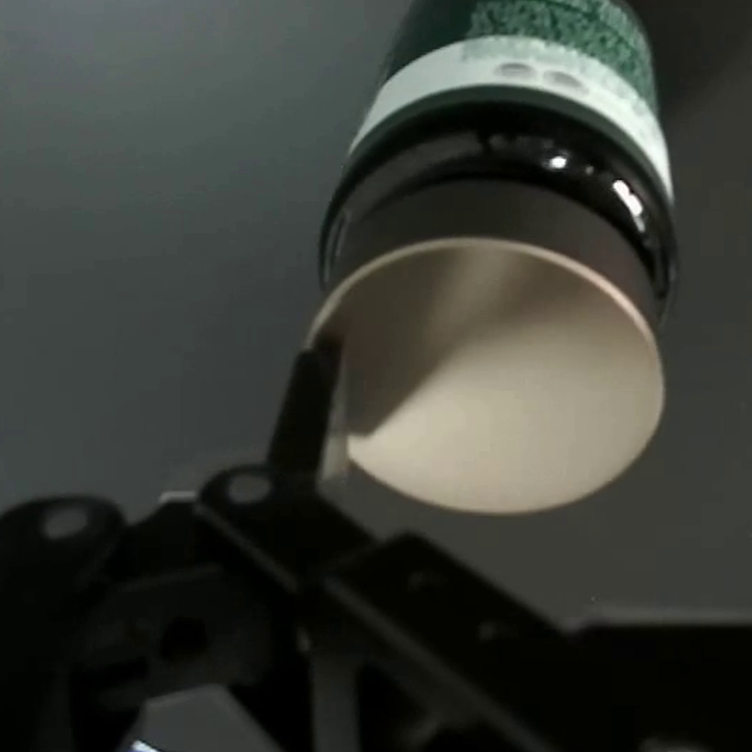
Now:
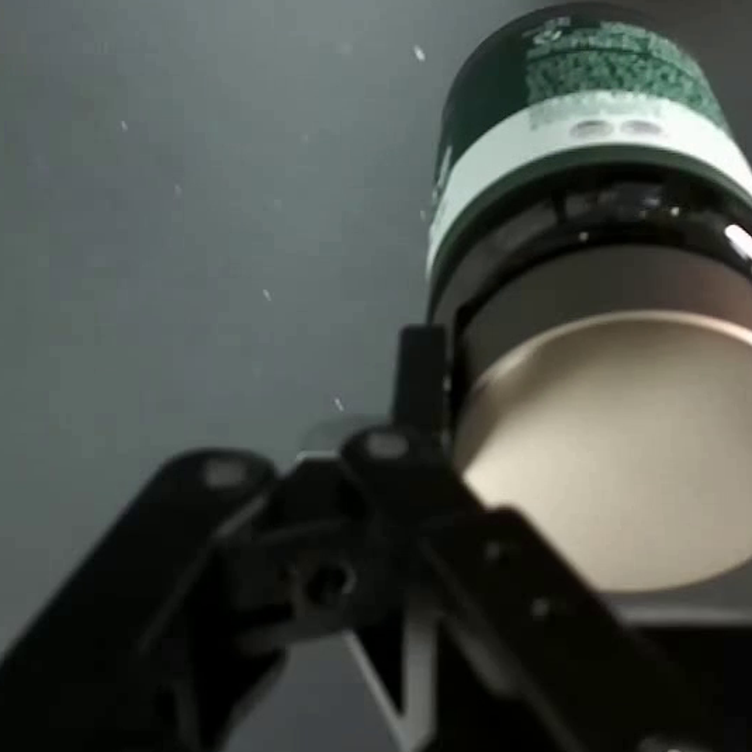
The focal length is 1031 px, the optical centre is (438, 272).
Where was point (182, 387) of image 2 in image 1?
out of view
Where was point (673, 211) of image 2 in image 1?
moved
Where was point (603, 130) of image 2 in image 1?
moved
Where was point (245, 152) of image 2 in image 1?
out of view
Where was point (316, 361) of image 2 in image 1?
out of view
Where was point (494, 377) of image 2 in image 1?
moved
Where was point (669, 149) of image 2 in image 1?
moved
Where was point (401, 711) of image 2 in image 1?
on the gripper
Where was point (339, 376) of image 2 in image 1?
out of view
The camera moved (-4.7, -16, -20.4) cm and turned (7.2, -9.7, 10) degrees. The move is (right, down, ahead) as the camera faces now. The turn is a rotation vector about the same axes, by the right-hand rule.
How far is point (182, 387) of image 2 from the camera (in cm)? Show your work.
Same point in image 1: out of view, so can't triangulate
Depth by eye ≈ 42.9 cm
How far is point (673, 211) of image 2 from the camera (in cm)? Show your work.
Same point in image 1: it moved, so can't triangulate
Depth by eye ≈ 16.4 cm
